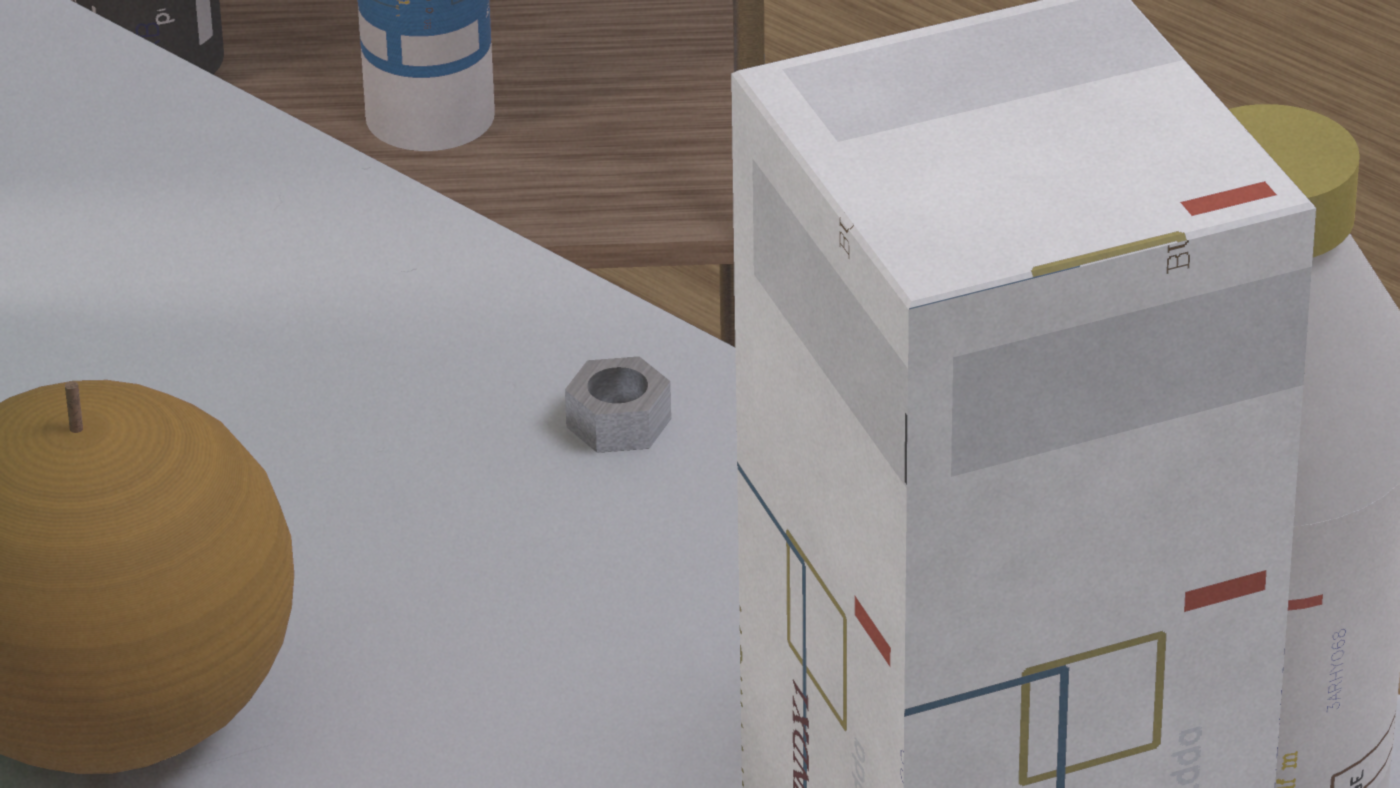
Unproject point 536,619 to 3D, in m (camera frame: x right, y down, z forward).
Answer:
(-0.033, 0.045, 0.987)

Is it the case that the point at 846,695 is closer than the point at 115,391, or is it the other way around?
the point at 846,695

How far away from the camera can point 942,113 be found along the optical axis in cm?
75.9

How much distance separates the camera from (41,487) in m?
0.912

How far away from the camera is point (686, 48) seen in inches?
92.15

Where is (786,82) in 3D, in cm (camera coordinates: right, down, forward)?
(1.3, -4.8, 76.7)

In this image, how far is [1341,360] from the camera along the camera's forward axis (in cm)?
85.7

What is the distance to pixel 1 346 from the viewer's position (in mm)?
1064

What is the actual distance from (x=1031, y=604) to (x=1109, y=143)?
0.072m

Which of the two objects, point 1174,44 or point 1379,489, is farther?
point 1174,44

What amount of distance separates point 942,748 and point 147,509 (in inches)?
7.89

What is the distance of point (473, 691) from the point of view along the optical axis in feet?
3.179

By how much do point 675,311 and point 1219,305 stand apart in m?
1.959

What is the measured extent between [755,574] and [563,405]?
0.747 ft

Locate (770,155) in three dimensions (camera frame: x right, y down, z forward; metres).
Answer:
(0.011, -0.037, 0.762)

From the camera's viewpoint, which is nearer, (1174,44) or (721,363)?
(721,363)

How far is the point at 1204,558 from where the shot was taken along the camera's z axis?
2.529 ft

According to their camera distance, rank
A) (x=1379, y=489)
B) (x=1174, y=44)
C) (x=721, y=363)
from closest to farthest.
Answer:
1. (x=1379, y=489)
2. (x=721, y=363)
3. (x=1174, y=44)

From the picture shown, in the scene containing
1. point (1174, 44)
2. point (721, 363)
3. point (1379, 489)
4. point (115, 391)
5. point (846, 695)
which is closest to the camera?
point (846, 695)

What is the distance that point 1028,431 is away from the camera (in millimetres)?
741

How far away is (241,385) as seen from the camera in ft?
3.450

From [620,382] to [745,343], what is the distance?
0.245 m

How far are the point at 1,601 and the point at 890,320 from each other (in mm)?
244
